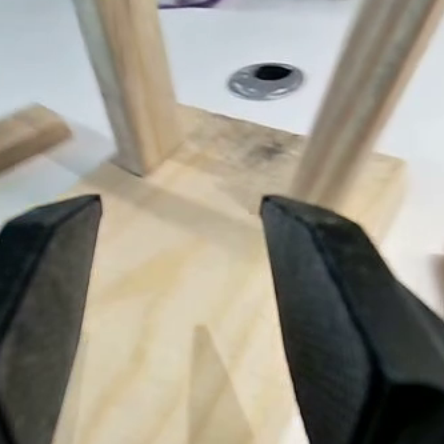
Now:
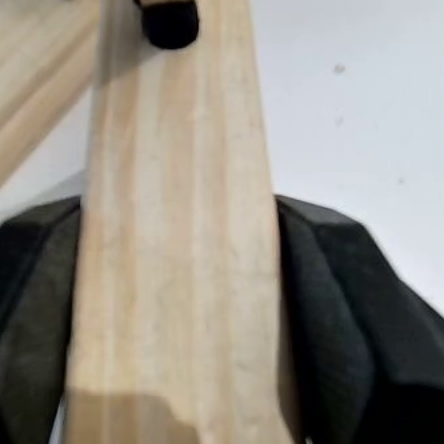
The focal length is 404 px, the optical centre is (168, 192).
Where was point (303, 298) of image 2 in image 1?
on the gripper
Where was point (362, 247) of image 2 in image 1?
on the gripper
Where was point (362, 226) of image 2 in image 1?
on the gripper
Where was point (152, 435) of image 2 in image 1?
out of view
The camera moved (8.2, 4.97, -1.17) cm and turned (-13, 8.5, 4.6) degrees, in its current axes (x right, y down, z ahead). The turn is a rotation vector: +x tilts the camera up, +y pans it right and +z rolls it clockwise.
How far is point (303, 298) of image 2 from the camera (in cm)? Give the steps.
Match in image 1: it moves with the camera, so can't triangulate
Estimated depth ≈ 7.2 cm
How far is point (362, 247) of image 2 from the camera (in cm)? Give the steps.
Match in image 1: it moves with the camera, so can't triangulate
Estimated depth ≈ 6.6 cm
